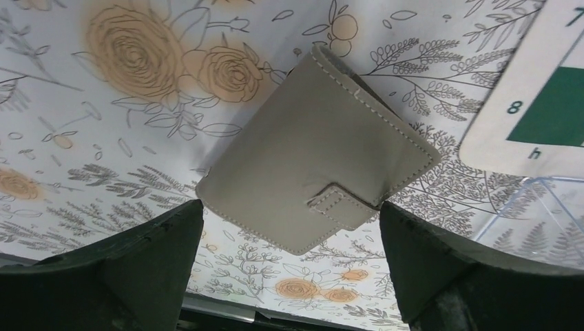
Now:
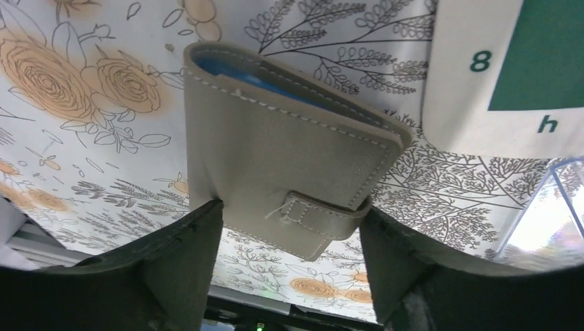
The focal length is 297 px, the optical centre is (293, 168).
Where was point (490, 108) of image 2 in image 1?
[507, 138]
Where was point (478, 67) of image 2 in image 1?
[512, 110]
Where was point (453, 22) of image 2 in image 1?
[509, 80]
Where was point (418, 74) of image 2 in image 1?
[473, 109]
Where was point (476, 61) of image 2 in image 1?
[512, 106]
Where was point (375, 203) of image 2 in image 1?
[397, 204]
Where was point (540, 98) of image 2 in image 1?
[538, 136]
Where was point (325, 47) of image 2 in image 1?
[422, 78]
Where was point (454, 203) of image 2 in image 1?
[454, 207]
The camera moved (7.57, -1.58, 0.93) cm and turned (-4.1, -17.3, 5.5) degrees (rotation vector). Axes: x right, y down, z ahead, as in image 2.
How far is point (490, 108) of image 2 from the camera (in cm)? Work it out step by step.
Match in image 1: (507, 138)
Lens distortion: small
With the camera's turn undone = (507, 138) rotated by (4.1, 17.3, -5.5) degrees = (686, 68)
Disparity in x = 686 - 490 = 196 px
Pixels from centre = 686 - 293 = 393 px
Depth = (focal length · move right - pixels from centre · move ahead) / disparity = (297 · 7.57 - 393 · 0.93) / 196 = (2248.29 - 365.49) / 196 = 1882.8 / 196 = 9.6 cm
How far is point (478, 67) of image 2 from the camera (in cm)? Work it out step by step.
Match in image 1: (512, 110)
Lens distortion: small
With the camera's turn undone = (512, 110) rotated by (4.1, 17.3, -5.5) degrees = (694, 28)
Disparity in x = 694 - 478 = 216 px
Pixels from centre = 694 - 293 = 401 px
Depth = (focal length · move right - pixels from centre · move ahead) / disparity = (297 · 7.57 - 401 · 0.93) / 216 = (2248.29 - 372.93) / 216 = 1875.36 / 216 = 8.7 cm
